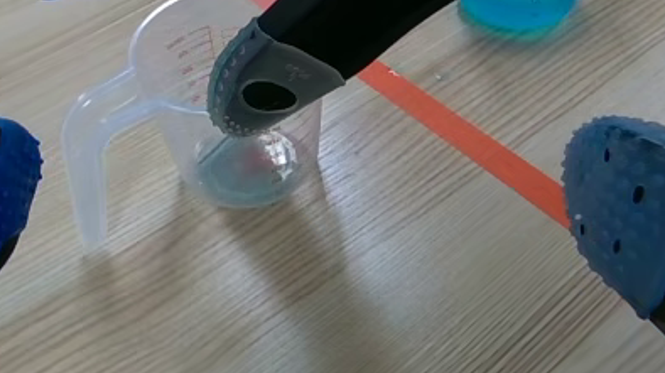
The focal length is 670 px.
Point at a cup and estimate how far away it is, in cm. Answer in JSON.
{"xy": [238, 172], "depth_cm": 32.0}
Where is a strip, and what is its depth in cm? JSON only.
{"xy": [524, 178], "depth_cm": 33.9}
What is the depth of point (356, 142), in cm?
37.0
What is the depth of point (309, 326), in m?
0.295
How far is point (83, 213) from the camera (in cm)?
31.6
